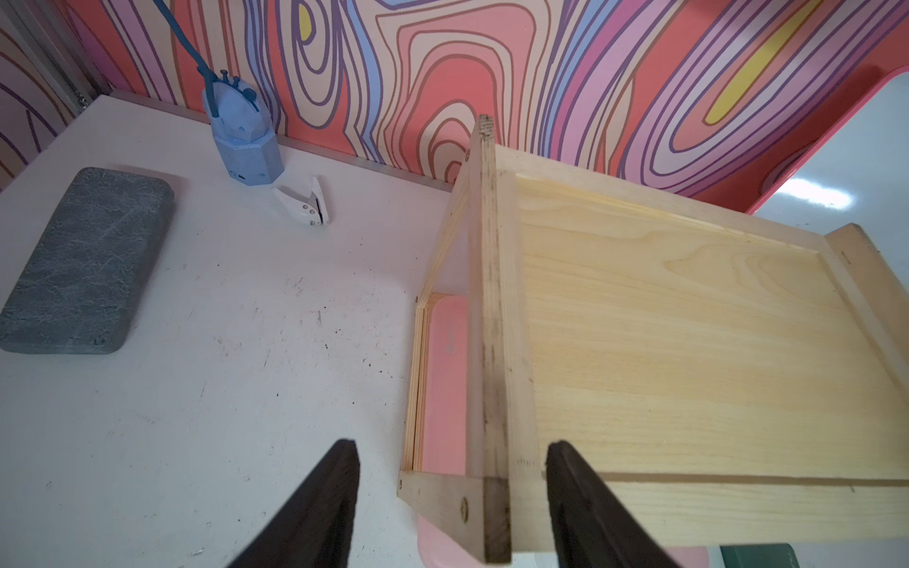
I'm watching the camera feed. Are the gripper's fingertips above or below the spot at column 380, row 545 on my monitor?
above
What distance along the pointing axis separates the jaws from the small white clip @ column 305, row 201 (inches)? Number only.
12.8
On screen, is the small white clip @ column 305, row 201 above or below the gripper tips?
above
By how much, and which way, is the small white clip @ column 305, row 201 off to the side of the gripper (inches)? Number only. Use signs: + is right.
-7.3
